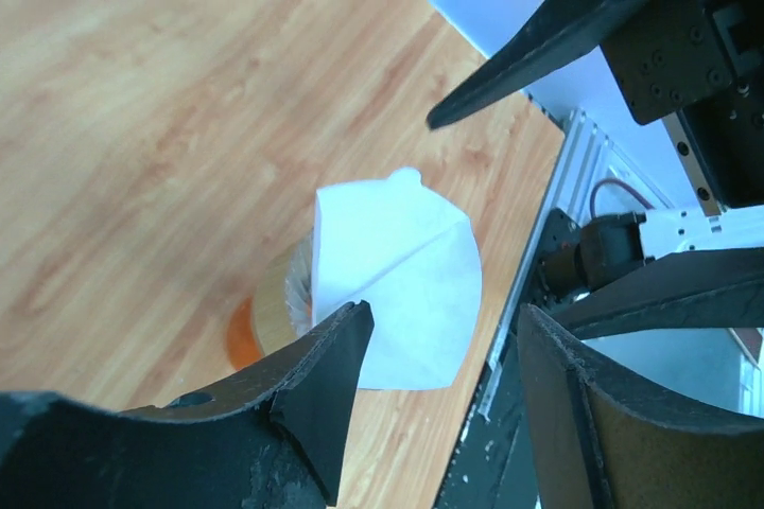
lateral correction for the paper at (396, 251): left
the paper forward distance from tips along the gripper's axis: 5.9 cm
